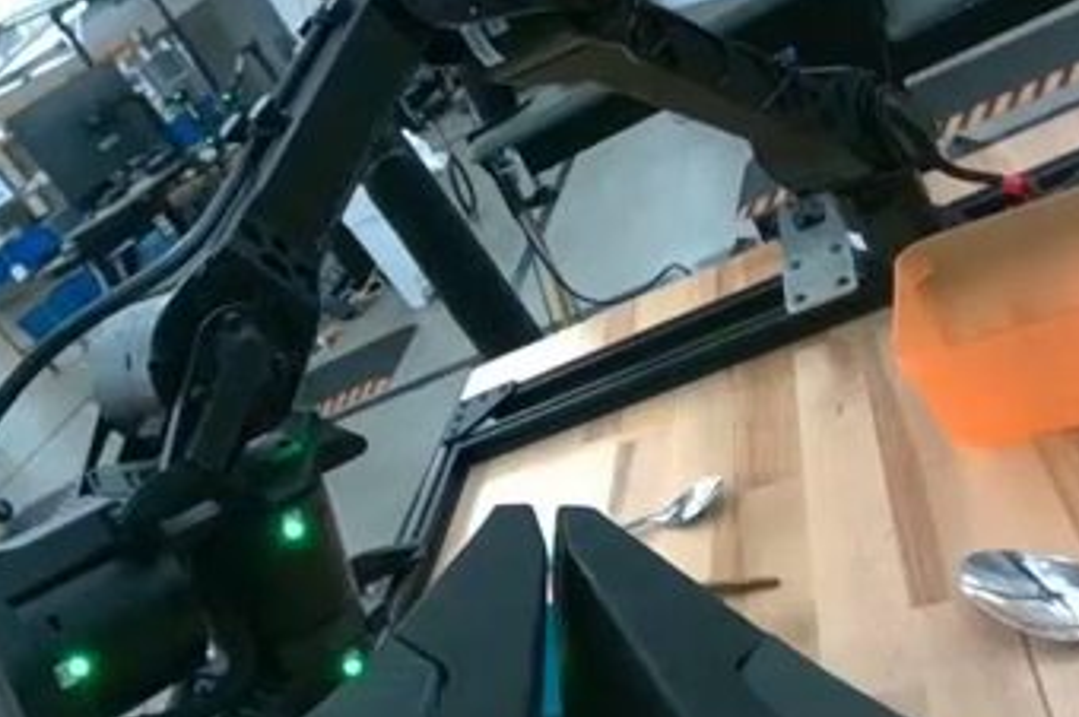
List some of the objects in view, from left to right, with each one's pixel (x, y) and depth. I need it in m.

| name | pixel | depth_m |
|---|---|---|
| computer monitor | [93, 131] | 4.356 |
| metal spoon | [693, 502] | 0.618 |

